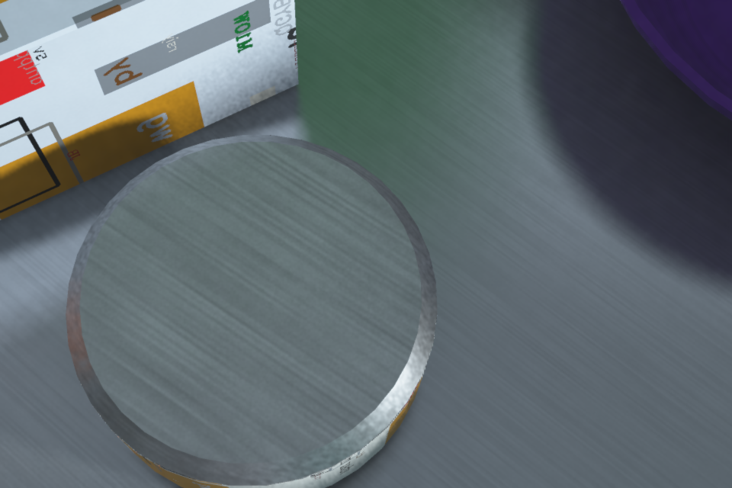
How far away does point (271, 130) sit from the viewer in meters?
0.279

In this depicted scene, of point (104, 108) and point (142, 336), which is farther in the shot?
point (104, 108)

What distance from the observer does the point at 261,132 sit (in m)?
0.279

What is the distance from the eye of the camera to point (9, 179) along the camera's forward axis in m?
0.251

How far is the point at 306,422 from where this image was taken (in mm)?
213

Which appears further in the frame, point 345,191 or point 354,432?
point 345,191

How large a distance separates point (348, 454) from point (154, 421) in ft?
0.139

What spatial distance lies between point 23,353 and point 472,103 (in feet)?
0.460

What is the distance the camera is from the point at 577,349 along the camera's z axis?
25.8cm

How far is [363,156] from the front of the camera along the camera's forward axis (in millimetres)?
277

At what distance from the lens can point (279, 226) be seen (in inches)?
9.06

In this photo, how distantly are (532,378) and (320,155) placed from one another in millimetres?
80

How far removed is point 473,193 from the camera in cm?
27.4

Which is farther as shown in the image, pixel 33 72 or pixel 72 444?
pixel 72 444

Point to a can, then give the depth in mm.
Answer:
[252,314], 222 mm

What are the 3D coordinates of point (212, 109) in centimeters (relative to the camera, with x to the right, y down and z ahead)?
(-4.2, -3.7, 27.2)

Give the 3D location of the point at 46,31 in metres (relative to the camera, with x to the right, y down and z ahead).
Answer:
(-0.069, -0.046, 0.213)

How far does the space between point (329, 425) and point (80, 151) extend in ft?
0.332
